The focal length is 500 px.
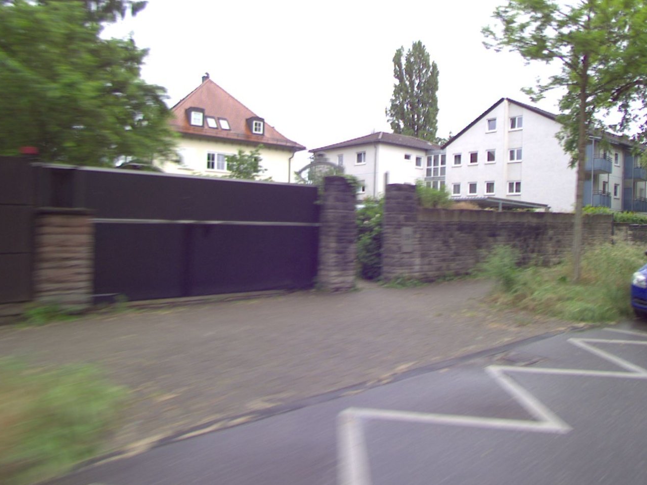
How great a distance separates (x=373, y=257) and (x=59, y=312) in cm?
702

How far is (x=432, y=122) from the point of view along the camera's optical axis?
3048 inches

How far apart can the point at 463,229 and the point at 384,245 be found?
2347 mm

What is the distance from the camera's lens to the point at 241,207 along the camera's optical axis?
9.11 metres

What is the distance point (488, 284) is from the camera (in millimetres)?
11116

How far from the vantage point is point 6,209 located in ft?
21.6

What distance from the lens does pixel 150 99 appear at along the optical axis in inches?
417

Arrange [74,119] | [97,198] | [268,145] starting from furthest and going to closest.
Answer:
[268,145], [74,119], [97,198]

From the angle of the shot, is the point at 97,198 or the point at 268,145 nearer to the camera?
the point at 97,198

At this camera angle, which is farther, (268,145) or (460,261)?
(268,145)

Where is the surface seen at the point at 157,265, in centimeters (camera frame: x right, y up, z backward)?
(-269, -35, -832)

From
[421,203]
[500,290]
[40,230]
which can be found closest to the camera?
[40,230]

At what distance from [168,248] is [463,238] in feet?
23.9

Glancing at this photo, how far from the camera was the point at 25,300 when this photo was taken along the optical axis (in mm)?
6805

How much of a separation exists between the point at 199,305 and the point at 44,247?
7.90 ft

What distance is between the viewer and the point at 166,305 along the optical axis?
824cm

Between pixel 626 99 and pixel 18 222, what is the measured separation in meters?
16.7

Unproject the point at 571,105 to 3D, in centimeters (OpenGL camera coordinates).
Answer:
(870, 463, -1697)

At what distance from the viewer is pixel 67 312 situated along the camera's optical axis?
7.08 meters

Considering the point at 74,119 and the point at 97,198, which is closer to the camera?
the point at 97,198

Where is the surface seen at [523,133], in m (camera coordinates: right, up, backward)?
(17.49, 9.15, -42.55)

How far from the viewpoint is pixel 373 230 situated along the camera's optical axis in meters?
13.0

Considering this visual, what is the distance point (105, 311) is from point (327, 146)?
152ft
